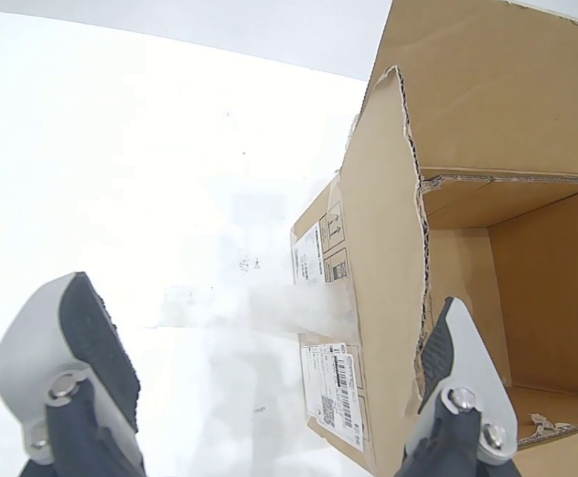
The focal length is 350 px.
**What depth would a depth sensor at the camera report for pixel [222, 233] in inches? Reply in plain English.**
Looking through the camera, pixel [222, 233] is about 15.9 in away.

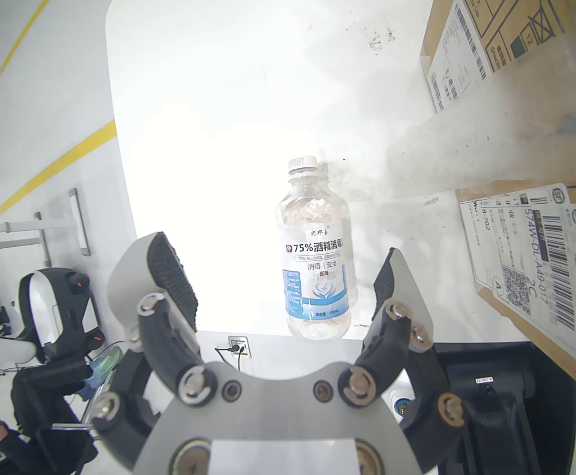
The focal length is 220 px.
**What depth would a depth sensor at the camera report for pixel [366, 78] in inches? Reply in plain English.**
Looking through the camera, pixel [366, 78] is about 8.2 in away.

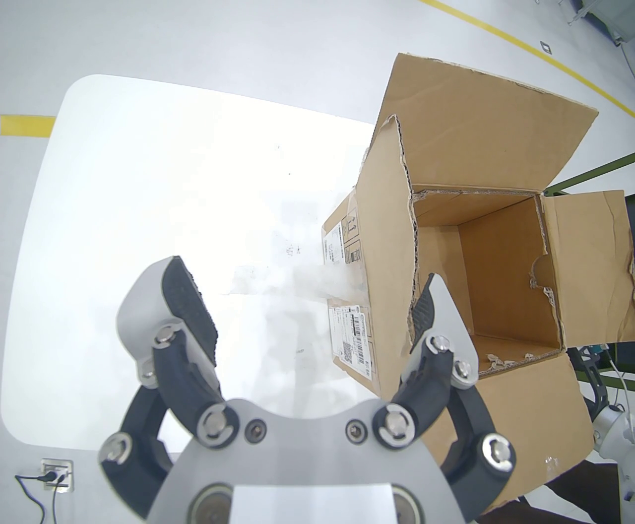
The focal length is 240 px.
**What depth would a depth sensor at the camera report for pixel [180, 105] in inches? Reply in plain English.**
Looking through the camera, pixel [180, 105] is about 15.5 in away.

